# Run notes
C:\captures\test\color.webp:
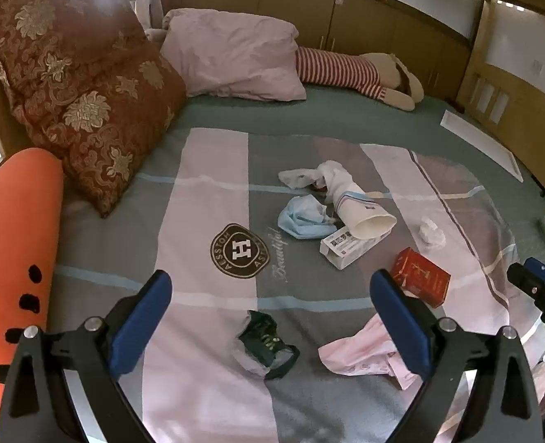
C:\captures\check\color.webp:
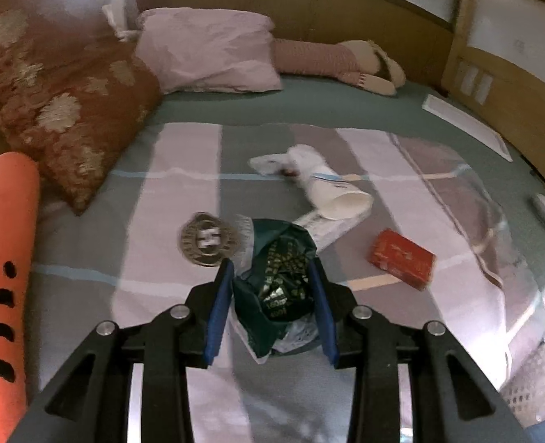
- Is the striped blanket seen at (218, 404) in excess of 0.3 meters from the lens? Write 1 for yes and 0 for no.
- 0
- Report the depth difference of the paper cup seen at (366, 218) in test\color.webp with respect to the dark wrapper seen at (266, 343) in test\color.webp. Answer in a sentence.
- The range offset of the paper cup seen at (366, 218) in test\color.webp beyond the dark wrapper seen at (266, 343) in test\color.webp is 0.114 meters.
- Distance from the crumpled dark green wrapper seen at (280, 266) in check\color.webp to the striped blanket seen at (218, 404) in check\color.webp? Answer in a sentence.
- The Euclidean distance from the striped blanket seen at (218, 404) in check\color.webp to the crumpled dark green wrapper seen at (280, 266) in check\color.webp measures 0.175 meters.
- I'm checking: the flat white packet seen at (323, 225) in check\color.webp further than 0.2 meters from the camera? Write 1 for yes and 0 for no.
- 1
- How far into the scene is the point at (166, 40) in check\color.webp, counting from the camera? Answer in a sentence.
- By my estimate, the point at (166, 40) in check\color.webp is 0.576 meters from the camera.
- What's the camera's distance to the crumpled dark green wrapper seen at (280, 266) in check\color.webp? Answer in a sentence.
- The estimated depth of the crumpled dark green wrapper seen at (280, 266) in check\color.webp from the camera is 0.114 meters.
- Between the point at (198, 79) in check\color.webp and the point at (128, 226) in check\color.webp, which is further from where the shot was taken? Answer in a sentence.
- In terms of distance to the camera, between the point at (128, 226) in check\color.webp and the point at (198, 79) in check\color.webp the larger belongs to the point at (198, 79) in check\color.webp.
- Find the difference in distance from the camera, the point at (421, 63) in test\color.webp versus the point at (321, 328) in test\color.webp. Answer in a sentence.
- The front-to-back separation from the point at (321, 328) in test\color.webp back to the point at (421, 63) in test\color.webp is 0.838 meters.
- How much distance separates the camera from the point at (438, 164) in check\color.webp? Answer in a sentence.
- In camera coordinates, the point at (438, 164) in check\color.webp has a depth of 0.525 meters.
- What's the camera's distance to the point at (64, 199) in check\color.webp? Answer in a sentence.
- The photo places the point at (64, 199) in check\color.webp at a depth of 0.301 meters.
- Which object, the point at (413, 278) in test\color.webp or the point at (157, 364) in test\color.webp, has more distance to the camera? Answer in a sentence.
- Of the two, the point at (413, 278) in test\color.webp and the point at (157, 364) in test\color.webp, the farther is the point at (413, 278) in test\color.webp.
